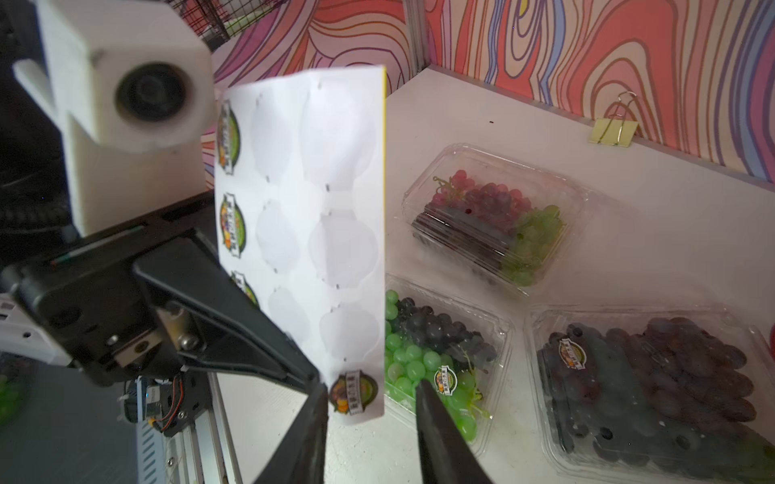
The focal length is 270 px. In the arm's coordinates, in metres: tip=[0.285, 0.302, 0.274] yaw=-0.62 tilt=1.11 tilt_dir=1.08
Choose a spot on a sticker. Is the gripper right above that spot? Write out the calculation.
Sticker: pixel (232, 222)
Where the gripper would land: (384, 402)
Gap right in the image ≈ -0.049 m
Gap up in the image ≈ 0.051 m
Image right, in the arm's axes = (cos(yaw), sin(yaw)) = (cos(-0.62), sin(-0.62)) = (0.814, -0.581)
Image up, in the arm's axes = (-sin(yaw), cos(yaw)) = (0.581, 0.814)
Move = gap right × image right + gap up × image up = -0.049 × (0.814, -0.581) + 0.051 × (0.581, 0.814) = (-0.010, 0.070) m
New position = tip + move = (0.285, 0.302) + (-0.010, 0.070) = (0.275, 0.372) m
Distance to move = √((-0.010)² + 0.070²) = 0.071 m
Lined up (within 0.02 m)? 0.071 ≥ 0.02, so no
